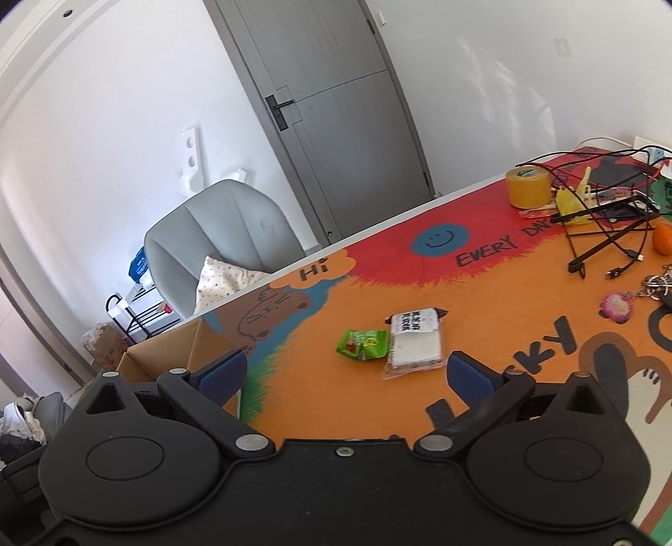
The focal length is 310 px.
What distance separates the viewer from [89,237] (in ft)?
5.444

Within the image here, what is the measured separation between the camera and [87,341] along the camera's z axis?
1.841 meters

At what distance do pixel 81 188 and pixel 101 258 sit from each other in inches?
20.98

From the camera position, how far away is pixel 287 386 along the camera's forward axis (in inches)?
13.35

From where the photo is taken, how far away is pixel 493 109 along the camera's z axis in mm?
922

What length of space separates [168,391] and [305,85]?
6.060ft

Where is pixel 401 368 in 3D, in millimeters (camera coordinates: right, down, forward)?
(53, 86, 286)

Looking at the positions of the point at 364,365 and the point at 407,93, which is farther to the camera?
the point at 407,93

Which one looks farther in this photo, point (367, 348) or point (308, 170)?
point (308, 170)

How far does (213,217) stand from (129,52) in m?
1.470

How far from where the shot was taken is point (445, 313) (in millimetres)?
321

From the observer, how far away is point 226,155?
1644 millimetres

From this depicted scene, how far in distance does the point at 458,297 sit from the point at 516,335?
0.090 metres

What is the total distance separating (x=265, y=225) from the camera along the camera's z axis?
94.0 centimetres

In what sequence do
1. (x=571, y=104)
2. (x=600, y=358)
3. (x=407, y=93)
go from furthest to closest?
1. (x=407, y=93)
2. (x=571, y=104)
3. (x=600, y=358)

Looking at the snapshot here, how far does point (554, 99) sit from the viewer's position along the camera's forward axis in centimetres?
61.1

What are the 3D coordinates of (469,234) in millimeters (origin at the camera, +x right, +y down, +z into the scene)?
(184, -63, 439)

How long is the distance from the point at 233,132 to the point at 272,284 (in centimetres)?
143.6

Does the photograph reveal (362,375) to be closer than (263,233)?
Yes

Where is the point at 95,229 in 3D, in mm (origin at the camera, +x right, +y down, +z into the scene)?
(-1725, -334, 1647)

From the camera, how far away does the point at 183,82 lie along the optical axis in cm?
136.7

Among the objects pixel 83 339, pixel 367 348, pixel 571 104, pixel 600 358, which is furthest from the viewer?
pixel 83 339

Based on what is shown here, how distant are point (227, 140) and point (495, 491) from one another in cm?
190.4
